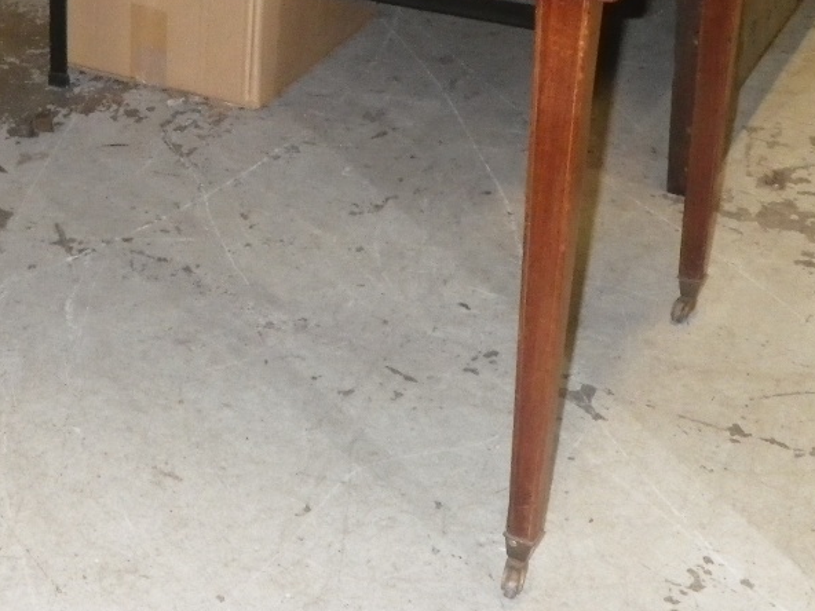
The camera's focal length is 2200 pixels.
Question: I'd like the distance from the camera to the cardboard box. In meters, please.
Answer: In camera coordinates, the cardboard box has a depth of 2.8 m.

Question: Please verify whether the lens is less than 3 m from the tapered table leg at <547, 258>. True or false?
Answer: true

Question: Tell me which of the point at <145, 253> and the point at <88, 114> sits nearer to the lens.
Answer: For the point at <145, 253> versus the point at <88, 114>, closer to the camera is the point at <145, 253>.

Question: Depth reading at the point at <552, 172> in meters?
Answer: The distance between the lens and the point at <552, 172> is 1.7 m.

